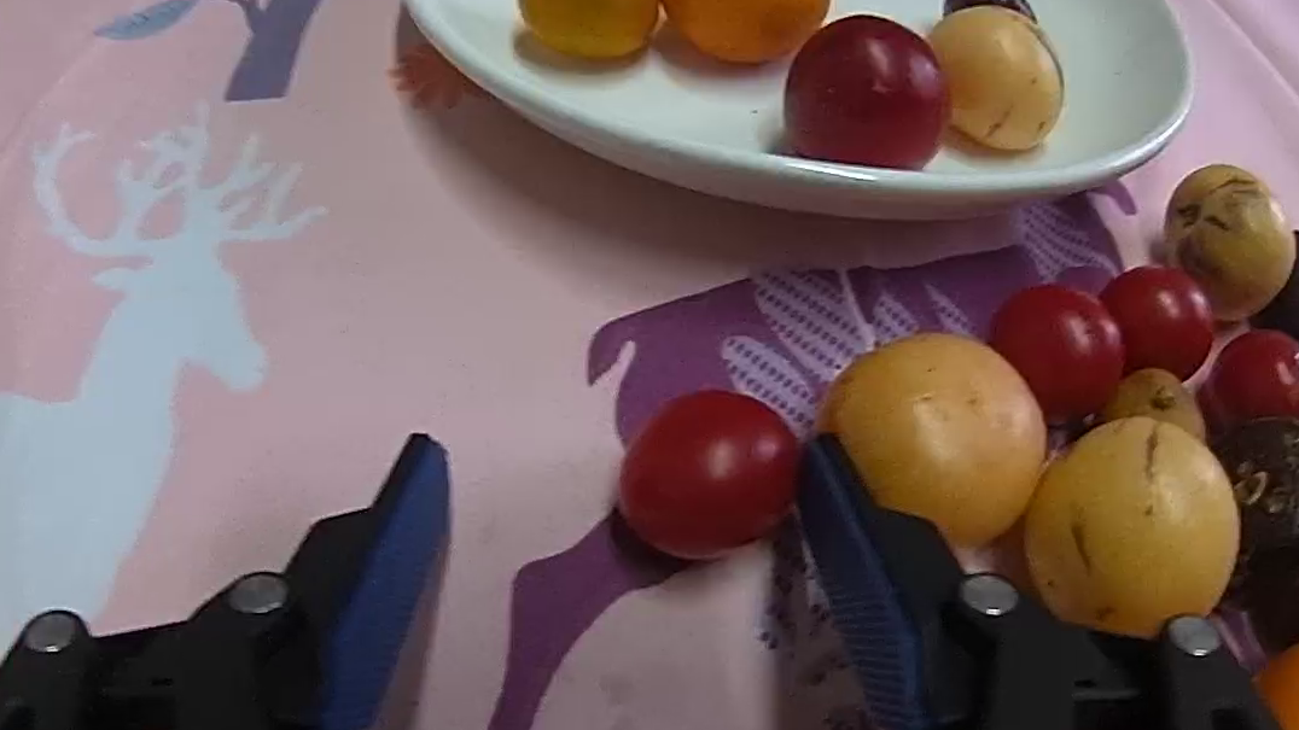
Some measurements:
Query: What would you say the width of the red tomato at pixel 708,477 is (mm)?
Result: 30 mm.
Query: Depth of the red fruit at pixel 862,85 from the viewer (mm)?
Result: 146 mm.
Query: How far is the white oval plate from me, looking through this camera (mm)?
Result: 177 mm.
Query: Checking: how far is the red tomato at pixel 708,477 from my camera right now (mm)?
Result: 110 mm.
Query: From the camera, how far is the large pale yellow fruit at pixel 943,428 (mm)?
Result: 113 mm.
